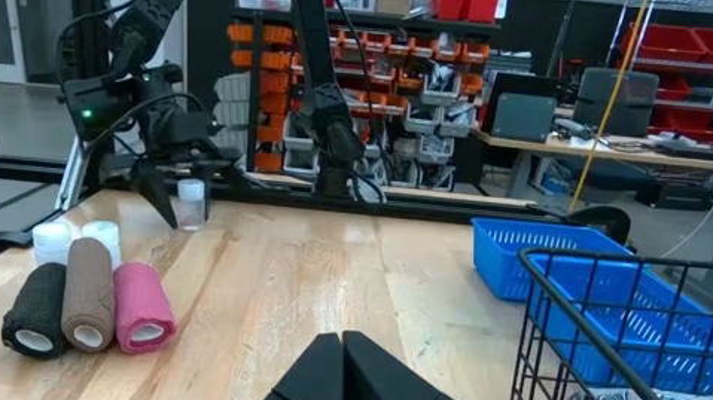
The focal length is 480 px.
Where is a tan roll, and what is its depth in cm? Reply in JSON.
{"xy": [88, 290], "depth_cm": 37.3}
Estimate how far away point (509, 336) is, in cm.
44.4
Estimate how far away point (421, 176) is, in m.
2.353
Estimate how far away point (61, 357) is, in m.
0.361
